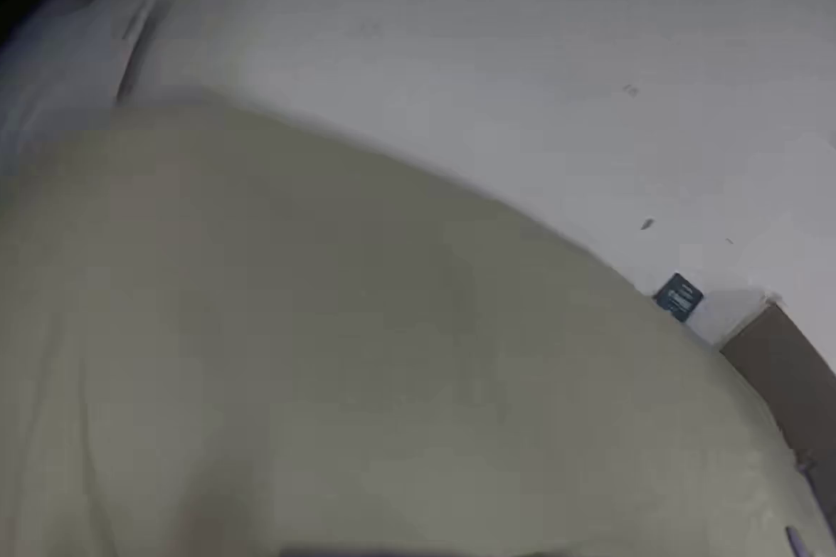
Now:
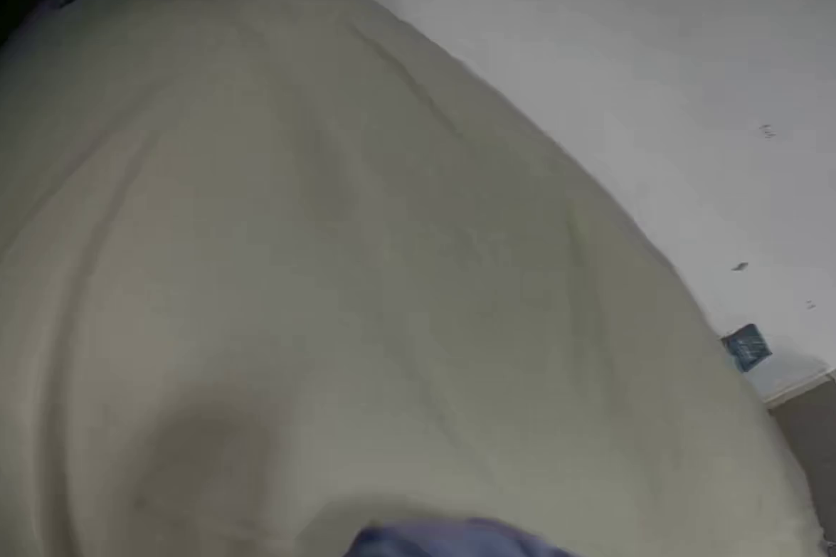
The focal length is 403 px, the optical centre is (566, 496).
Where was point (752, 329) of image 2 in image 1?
[678, 278]
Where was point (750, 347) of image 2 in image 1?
[683, 296]
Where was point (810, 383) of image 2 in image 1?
[753, 313]
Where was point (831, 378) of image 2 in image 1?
[772, 302]
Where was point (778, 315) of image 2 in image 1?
[703, 258]
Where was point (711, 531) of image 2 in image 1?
[652, 489]
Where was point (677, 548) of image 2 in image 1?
[613, 515]
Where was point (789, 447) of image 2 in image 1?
[745, 382]
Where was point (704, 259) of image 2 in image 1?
[616, 226]
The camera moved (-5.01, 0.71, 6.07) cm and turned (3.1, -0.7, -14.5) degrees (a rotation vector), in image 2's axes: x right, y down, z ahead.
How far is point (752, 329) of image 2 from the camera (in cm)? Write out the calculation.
In image 1: (678, 278)
Lens distortion: too large to triangulate
Depth by eye: about 122.8 cm
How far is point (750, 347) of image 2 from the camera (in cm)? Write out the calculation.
In image 1: (683, 296)
Lens distortion: too large to triangulate
Depth by eye: about 129.1 cm
